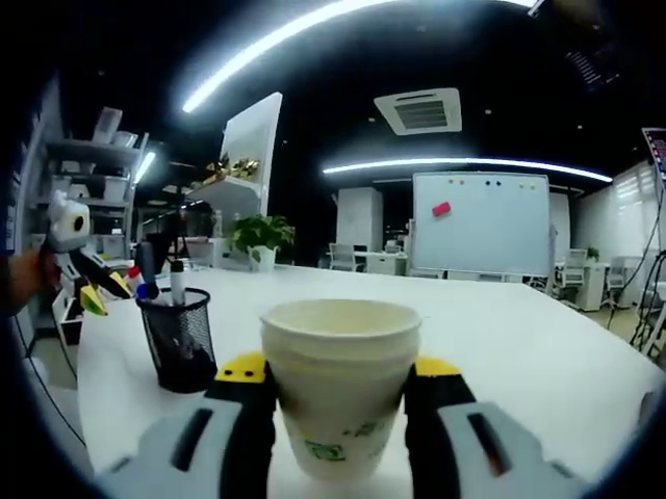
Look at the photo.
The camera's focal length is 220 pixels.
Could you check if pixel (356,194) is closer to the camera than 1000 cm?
Yes
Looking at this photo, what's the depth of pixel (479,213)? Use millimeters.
1068 mm
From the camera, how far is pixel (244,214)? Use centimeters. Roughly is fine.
143 cm
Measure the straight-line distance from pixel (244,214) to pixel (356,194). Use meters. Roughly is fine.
5.06 m
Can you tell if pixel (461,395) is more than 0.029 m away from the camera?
Yes
